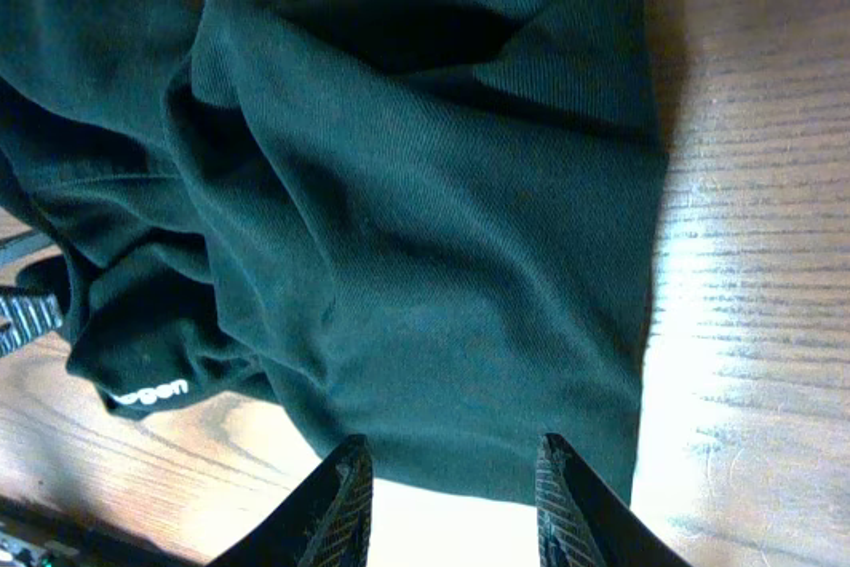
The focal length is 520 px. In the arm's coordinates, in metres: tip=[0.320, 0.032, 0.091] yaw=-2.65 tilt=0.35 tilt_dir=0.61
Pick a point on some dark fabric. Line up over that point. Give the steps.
Dark fabric: pixel (337, 182)
Going straight down, the gripper lands at: (540, 296)
Error right in the picture: about -0.063 m
Error up in the picture: about 0.030 m
Picture right, in the arm's axes = (cos(yaw), sin(yaw)) = (cos(-2.65), sin(-2.65)) = (-0.882, -0.472)
Picture up, in the arm's axes = (-sin(yaw), cos(yaw)) = (0.472, -0.882)
Move = error right * picture right + error up * picture up = -0.063 * (-0.882, -0.472) + 0.030 * (0.472, -0.882) = (0.070, 0.003) m
Goal = tip + move = (0.320, 0.032) + (0.070, 0.003) = (0.390, 0.035) m
Length of the move = sqrt(0.070^2 + 0.003^2) = 0.070 m
Lined up already (within 0.02 m)? 0.070 >= 0.02, so no
